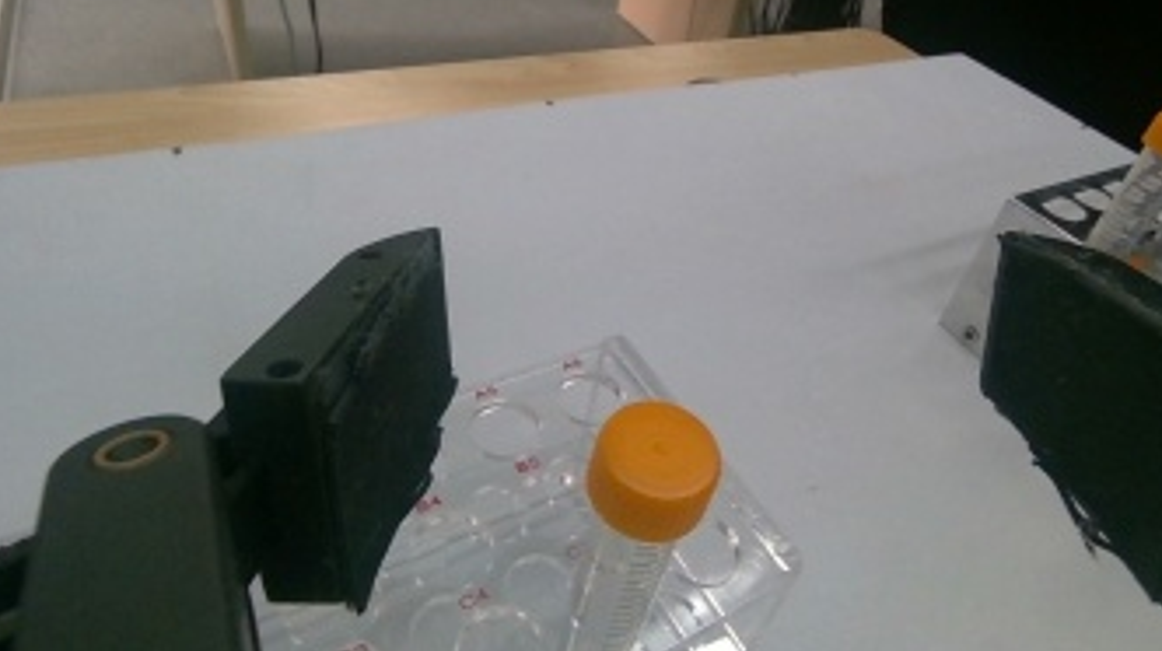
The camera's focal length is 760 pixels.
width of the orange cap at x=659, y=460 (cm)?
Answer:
2.1 centimeters
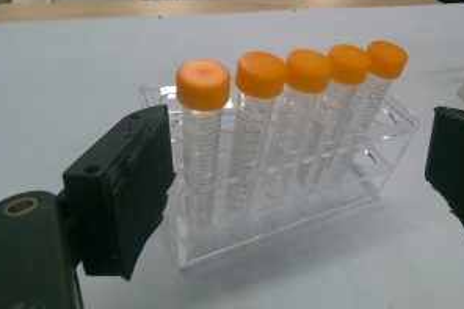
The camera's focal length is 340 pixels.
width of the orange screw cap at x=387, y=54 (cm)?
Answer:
1.9 centimeters
